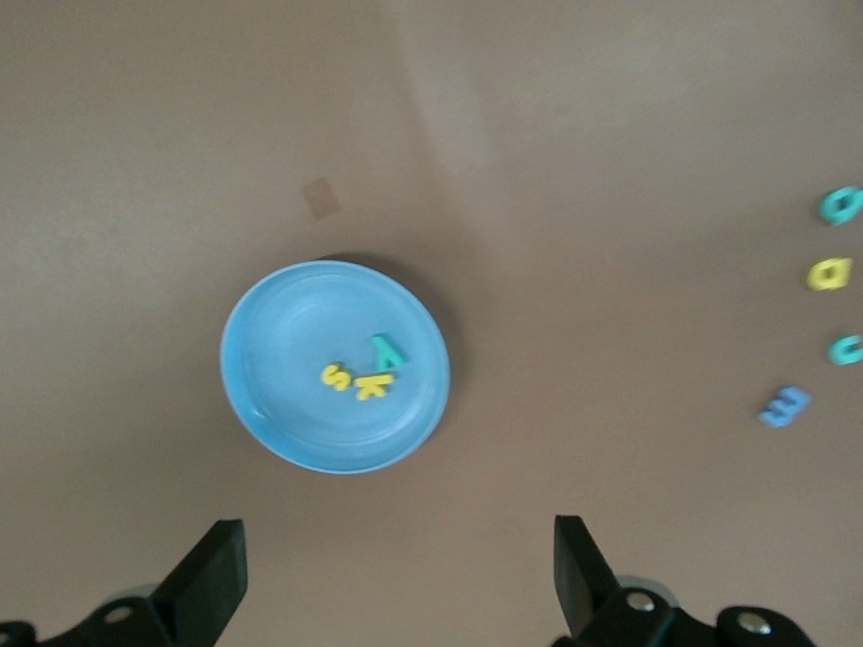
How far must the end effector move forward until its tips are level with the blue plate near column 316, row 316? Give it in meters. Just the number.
0.297

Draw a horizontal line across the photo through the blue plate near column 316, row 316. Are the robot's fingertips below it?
yes

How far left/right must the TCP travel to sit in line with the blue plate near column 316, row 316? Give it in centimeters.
9.4 to the left

